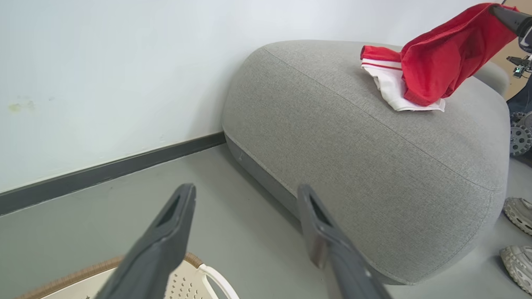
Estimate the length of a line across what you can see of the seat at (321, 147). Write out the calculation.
Real size ~ 53.6 cm
Endpoints: (221, 116), (503, 203)
Size in pixels = sqrt((503 - 221)**2 + (203 - 116)**2) = 295 px
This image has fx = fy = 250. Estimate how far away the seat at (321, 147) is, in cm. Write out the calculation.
Distance = focal length * real size / size in pixels = 250 * 53.6 / 295 = 45.4 cm
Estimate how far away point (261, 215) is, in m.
0.611
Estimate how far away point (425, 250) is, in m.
0.397
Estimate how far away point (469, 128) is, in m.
0.430
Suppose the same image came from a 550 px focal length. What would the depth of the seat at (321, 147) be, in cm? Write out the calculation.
Distance = focal length * real size / size in pixels = 550 * 53.6 / 295 = 99.9 cm
